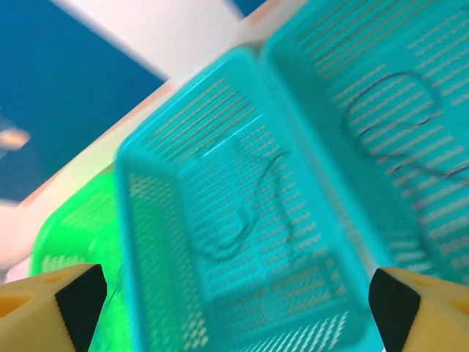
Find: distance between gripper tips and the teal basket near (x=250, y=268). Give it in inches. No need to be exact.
12 inches.
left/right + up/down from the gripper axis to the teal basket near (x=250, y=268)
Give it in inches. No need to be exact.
Right: 1 inch, then down: 8 inches.
